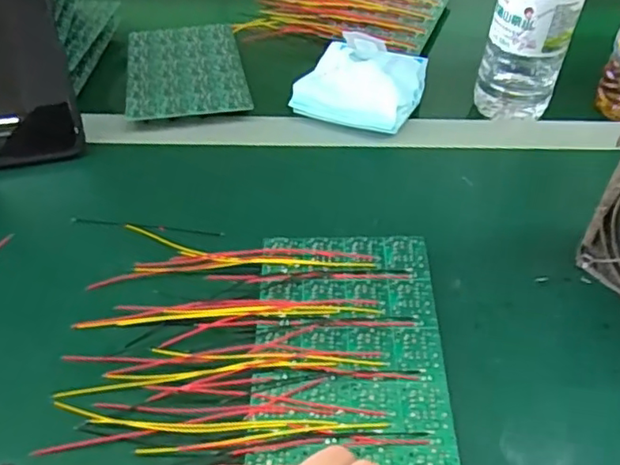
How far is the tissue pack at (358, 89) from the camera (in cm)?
50.7
